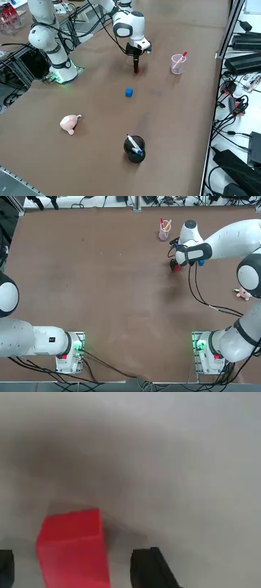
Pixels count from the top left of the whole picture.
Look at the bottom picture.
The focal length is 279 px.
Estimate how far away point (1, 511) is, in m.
0.171
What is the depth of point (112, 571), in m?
0.183
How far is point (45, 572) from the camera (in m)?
0.142
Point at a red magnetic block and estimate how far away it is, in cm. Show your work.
Location: (73, 554)
Opposite edges: (38, 559), (106, 549)
Apparent span = sqrt((106 - 38)^2 + (559 - 549)^2) = 69 px
Actual span: about 3.5 cm
Distance = focal length * actual span / apparent span = 279 * 3.5 / 69 = 14.2 cm
